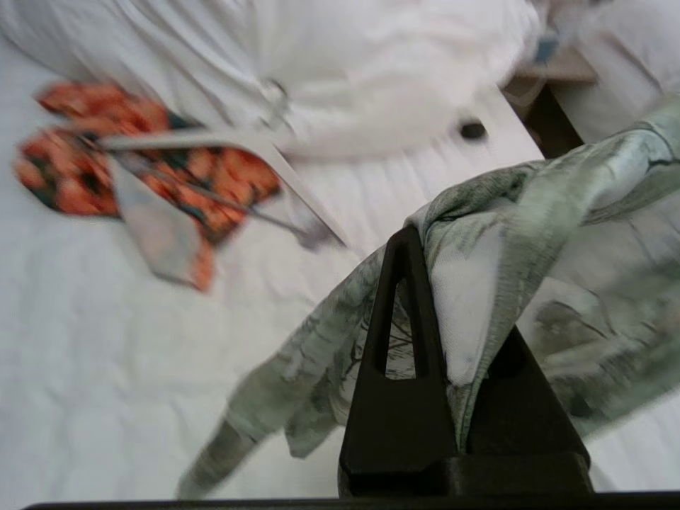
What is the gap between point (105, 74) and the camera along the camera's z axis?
0.870m

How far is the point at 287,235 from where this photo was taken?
0.783 m

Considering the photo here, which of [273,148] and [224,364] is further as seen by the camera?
[273,148]

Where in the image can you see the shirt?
(569,212)

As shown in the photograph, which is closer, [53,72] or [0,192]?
[0,192]

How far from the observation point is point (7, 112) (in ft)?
2.854

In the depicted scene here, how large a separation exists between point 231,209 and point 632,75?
1317 mm

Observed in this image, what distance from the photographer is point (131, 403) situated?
1.895 feet

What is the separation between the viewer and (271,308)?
68.7 centimetres

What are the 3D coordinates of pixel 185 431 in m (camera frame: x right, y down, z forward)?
(-0.182, 0.210, 0.560)

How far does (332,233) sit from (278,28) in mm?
352

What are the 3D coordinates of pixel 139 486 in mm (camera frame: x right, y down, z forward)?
(-217, 253, 516)

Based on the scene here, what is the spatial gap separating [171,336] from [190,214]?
0.199 meters

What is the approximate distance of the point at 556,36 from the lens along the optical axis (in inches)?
55.71

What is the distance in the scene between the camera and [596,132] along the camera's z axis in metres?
1.471

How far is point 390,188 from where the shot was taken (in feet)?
2.887

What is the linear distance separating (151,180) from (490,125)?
73.9 centimetres

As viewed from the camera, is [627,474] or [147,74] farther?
[147,74]
